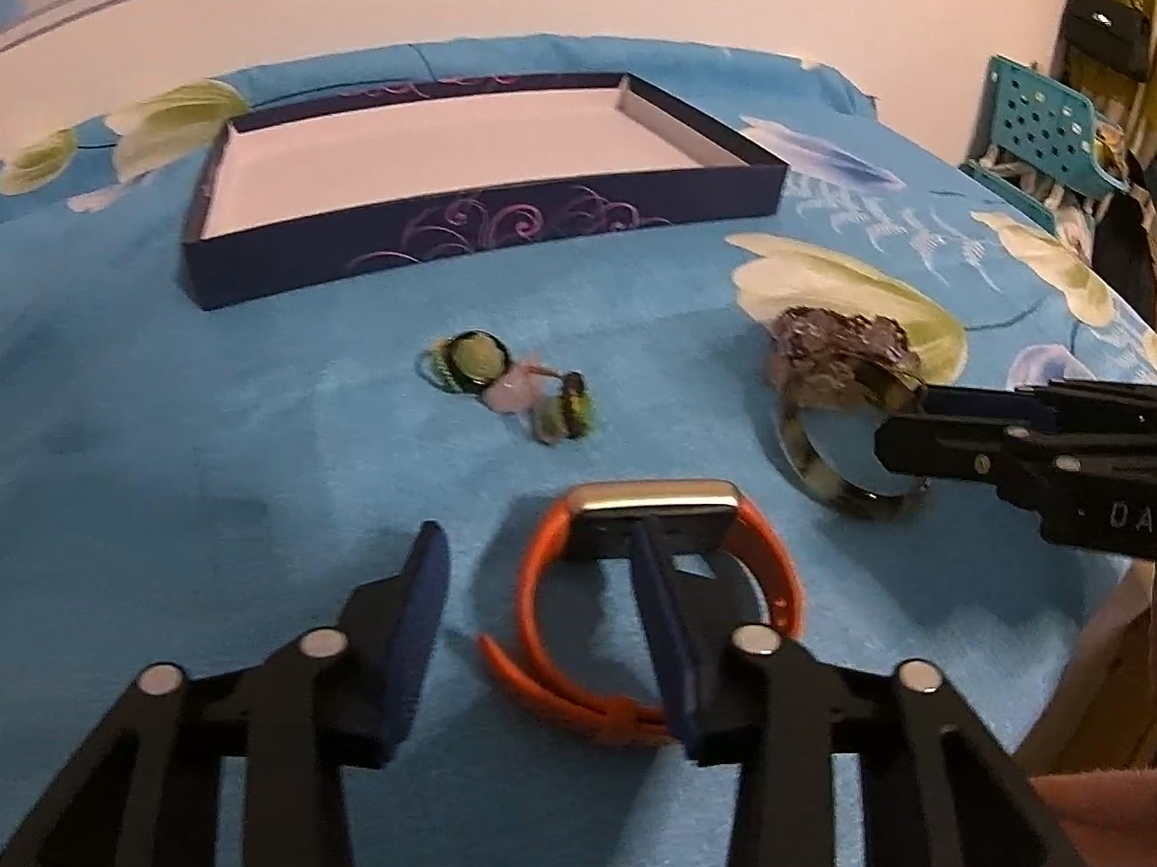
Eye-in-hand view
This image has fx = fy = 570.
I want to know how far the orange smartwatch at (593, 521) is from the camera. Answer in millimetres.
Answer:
126 mm
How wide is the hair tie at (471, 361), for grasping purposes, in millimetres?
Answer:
27 mm
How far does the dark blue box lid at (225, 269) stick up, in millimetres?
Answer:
26 mm
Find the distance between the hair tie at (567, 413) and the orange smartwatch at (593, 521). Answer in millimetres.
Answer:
43 mm
